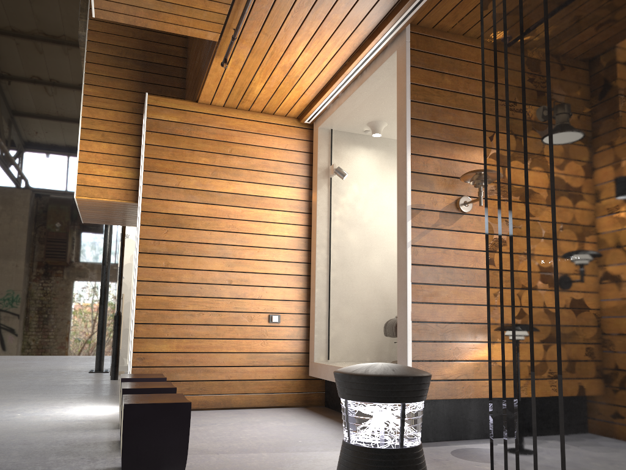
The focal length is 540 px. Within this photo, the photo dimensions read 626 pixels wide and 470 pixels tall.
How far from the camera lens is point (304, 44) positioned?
14.3 feet

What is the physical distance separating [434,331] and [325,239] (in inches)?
82.4

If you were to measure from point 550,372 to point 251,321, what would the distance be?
14.5 ft

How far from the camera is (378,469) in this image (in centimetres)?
137

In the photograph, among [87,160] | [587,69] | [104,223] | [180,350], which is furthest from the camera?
[104,223]

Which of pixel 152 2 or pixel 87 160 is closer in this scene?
pixel 152 2

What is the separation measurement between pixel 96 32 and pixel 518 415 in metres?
6.74

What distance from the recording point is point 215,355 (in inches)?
208

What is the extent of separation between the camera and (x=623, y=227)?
1211 mm

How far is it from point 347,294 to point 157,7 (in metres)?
3.16

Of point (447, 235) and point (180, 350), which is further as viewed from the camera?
point (180, 350)

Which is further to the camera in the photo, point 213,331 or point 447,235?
point 213,331

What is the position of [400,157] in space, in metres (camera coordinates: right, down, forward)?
(0.64, -0.77, 3.99)

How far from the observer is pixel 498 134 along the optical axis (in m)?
1.34

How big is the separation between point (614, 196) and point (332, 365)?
3.95 meters

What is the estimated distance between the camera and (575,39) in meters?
1.22

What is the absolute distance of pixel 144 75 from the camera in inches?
258

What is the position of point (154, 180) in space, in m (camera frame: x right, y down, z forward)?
(-1.55, -0.80, 5.28)

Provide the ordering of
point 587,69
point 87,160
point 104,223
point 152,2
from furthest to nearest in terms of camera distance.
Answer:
1. point 104,223
2. point 87,160
3. point 152,2
4. point 587,69

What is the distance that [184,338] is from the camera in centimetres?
523

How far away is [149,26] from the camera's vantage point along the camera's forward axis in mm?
4140

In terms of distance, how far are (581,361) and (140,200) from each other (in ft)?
15.5

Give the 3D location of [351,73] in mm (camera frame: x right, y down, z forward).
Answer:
(337, -1634, 4701)
